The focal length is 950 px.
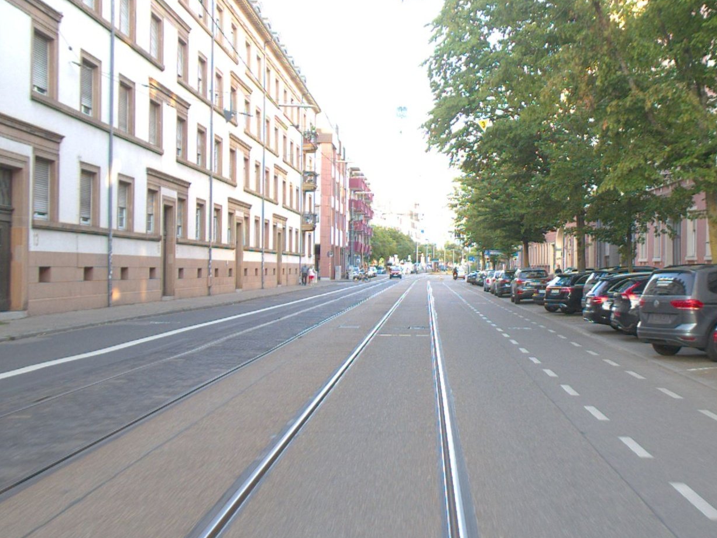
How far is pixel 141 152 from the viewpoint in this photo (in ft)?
115

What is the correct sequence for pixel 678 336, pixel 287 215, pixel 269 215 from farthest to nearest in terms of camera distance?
pixel 287 215 > pixel 269 215 > pixel 678 336

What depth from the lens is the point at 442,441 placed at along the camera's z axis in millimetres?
8105

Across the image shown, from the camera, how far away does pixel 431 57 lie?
37.4m

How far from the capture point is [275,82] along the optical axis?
211 ft

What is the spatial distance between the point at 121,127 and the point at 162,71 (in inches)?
207

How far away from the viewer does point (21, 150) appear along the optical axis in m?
24.9

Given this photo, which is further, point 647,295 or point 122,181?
point 122,181

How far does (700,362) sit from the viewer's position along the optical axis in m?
15.0

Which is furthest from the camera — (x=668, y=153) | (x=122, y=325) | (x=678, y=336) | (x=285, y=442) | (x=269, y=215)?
(x=269, y=215)

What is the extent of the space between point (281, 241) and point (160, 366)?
5409 cm

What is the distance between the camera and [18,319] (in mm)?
24008

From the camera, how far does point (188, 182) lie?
41.2 m

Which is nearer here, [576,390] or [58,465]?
[58,465]

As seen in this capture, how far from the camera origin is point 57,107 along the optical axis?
2712 cm

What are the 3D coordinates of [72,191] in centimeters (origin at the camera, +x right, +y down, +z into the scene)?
(-827, -214, 2843)

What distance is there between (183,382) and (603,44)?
11326 mm

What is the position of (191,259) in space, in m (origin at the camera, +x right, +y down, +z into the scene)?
(-7.28, -0.39, 42.24)

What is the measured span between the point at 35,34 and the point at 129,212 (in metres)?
9.23

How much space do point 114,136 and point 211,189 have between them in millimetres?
14088

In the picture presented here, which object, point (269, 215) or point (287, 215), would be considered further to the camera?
point (287, 215)

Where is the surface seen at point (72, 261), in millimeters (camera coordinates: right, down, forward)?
(-8263, -211, 28423)

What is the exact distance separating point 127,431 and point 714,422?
5770mm
